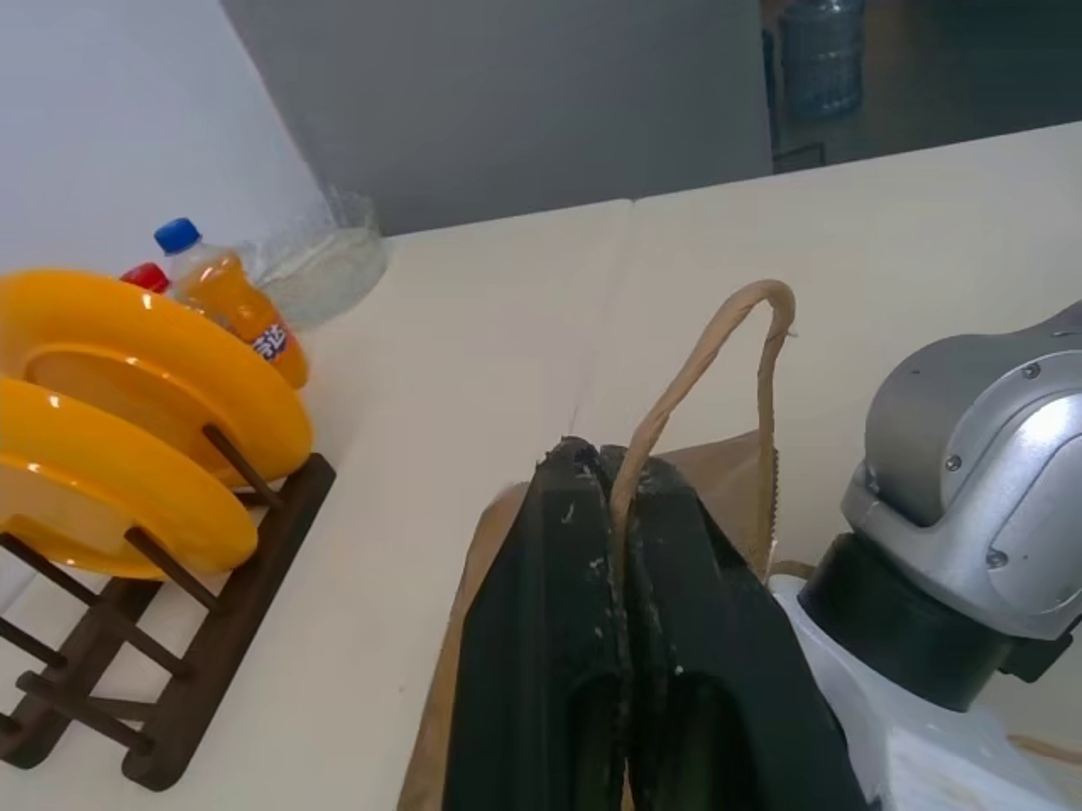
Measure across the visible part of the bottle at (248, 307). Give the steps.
Real size ≈ 13.2 cm
Endpoints: (154, 236), (300, 346)
Size in the image = sqrt((300 - 154)^2 + (346 - 236)^2) = 183 px
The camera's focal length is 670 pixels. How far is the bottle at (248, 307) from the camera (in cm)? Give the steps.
Depth = focal length * real size / size in the image = 670 * 13.2 / 183 = 48.3 cm
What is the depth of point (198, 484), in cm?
31.3
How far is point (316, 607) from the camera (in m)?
0.384
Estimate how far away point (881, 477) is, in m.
0.187
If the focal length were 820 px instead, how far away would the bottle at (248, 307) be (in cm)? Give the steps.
Depth = focal length * real size / size in the image = 820 * 13.2 / 183 = 59.1 cm
